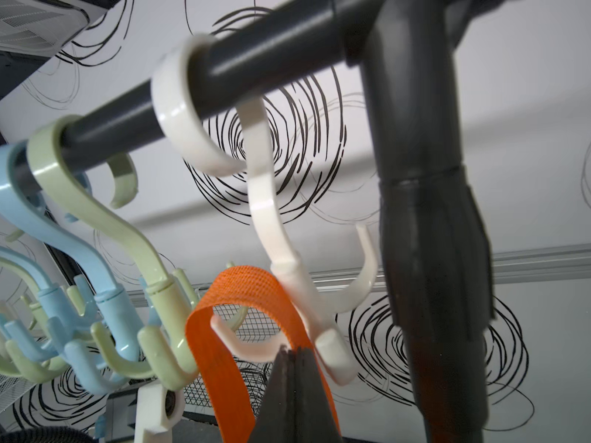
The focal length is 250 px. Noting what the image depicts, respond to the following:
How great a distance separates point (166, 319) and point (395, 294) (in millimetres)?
117

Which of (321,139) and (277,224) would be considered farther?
(321,139)

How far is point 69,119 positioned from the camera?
104mm

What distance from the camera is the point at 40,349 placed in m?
0.159

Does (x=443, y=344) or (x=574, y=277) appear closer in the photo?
(x=443, y=344)

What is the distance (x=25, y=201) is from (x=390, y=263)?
0.162 m

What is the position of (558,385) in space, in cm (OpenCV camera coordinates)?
(43.4, 25.2, 41.1)

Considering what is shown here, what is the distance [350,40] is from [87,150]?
10.6cm

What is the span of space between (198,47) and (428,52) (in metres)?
0.064

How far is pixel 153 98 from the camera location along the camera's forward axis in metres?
0.078

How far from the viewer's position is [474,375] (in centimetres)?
8.2

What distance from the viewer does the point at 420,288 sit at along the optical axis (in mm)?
72

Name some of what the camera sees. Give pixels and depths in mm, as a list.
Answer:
- white hook [272, 215]: 99 mm

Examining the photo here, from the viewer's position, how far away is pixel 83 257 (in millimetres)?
138

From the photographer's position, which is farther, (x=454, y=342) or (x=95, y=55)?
(x=95, y=55)

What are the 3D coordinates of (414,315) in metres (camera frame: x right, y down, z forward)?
(0.037, 0.027, 0.077)

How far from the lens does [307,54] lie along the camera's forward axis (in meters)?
0.064

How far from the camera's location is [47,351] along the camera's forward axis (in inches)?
6.28
